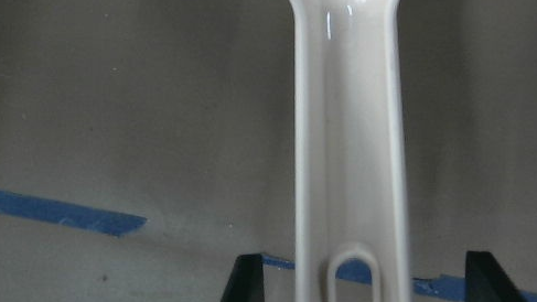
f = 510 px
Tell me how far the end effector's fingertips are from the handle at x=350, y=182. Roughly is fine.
roughly 0.04 m
